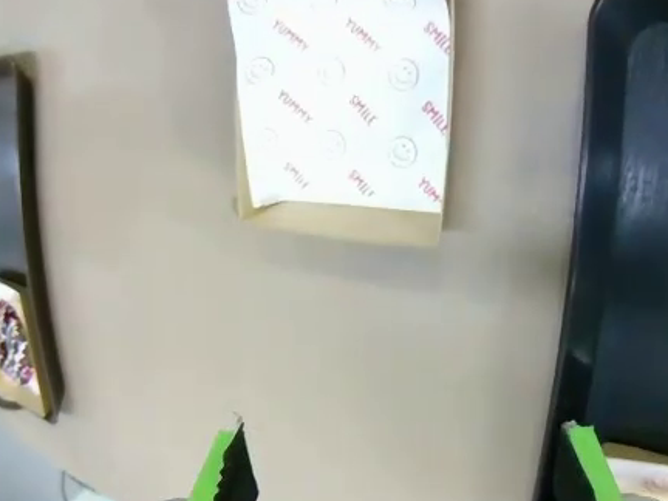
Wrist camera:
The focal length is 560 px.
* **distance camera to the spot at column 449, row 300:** 31.7 cm
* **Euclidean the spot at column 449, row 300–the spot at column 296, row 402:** 14.3 cm
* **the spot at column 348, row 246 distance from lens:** 34.3 cm
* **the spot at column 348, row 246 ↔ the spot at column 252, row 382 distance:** 13.8 cm
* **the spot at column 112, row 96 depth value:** 42.4 cm
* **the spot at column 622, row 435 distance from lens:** 27.5 cm
